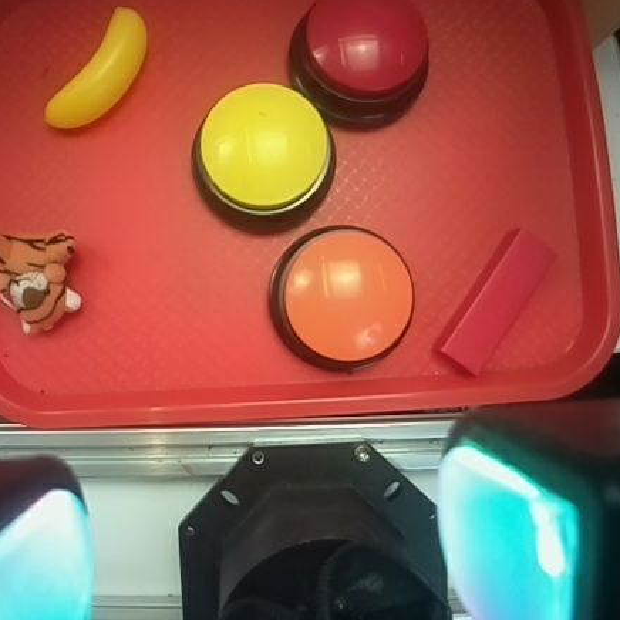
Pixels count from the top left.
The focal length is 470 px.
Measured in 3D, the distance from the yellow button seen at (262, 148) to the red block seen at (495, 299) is 17.3 cm.
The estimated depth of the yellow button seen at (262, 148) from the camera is 27.1 cm.
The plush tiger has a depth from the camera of 27.6 cm.
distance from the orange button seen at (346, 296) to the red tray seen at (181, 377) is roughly 11.5 cm
